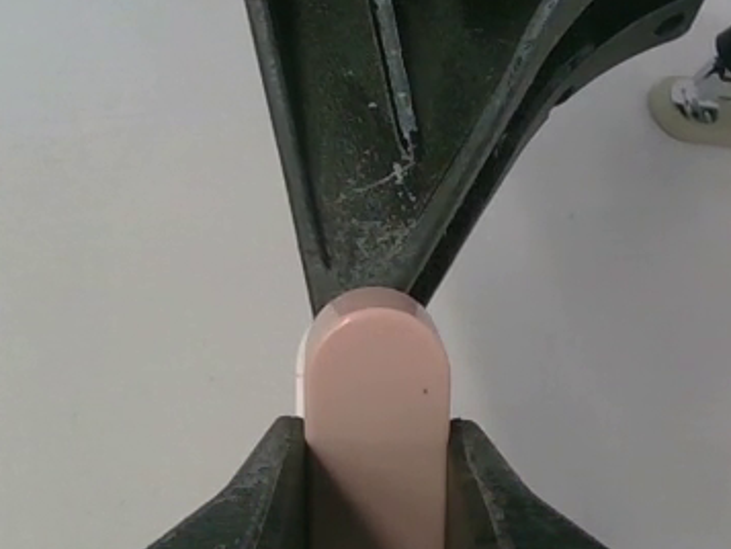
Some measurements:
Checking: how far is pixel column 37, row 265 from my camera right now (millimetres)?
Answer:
approx. 321 millimetres
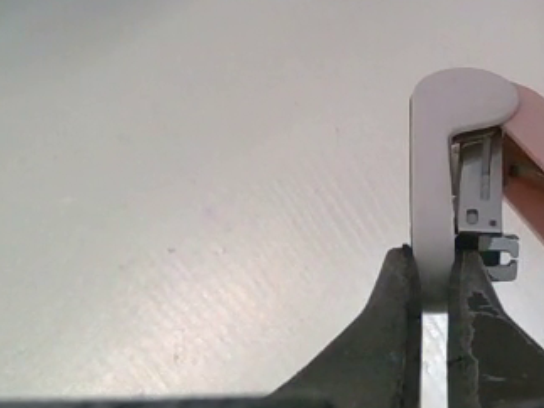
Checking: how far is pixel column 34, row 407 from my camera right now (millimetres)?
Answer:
approx. 38 millimetres
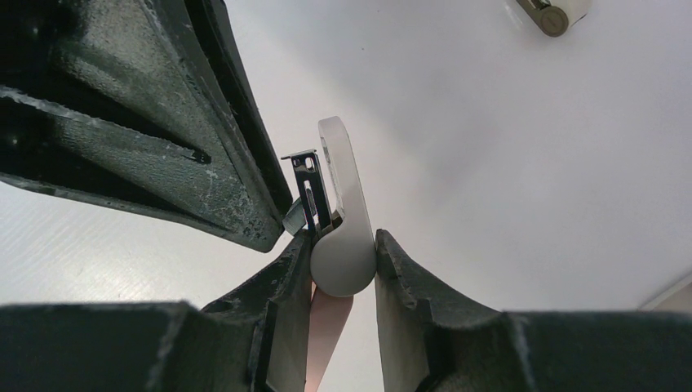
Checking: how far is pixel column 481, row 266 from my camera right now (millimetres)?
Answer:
approx. 277 millimetres
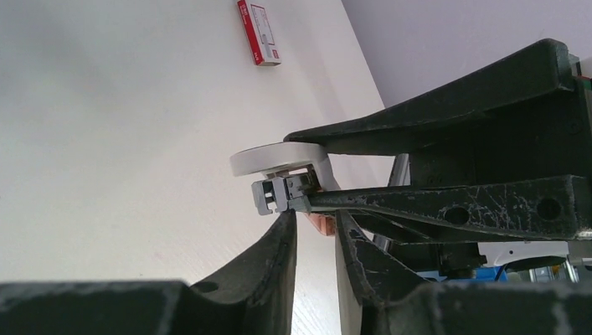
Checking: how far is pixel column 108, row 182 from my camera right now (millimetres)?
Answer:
approx. 236 millimetres
